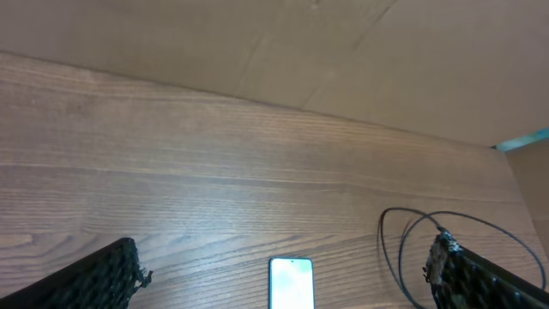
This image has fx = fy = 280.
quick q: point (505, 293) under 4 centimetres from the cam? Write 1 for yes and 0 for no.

0

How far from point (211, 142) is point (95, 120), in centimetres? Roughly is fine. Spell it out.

Seventeen centimetres.

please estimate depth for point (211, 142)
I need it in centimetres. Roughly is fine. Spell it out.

Forty-eight centimetres.

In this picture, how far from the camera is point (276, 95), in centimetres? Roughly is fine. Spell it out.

Fifty-four centimetres.

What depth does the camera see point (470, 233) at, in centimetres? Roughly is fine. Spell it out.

Sixty-seven centimetres.

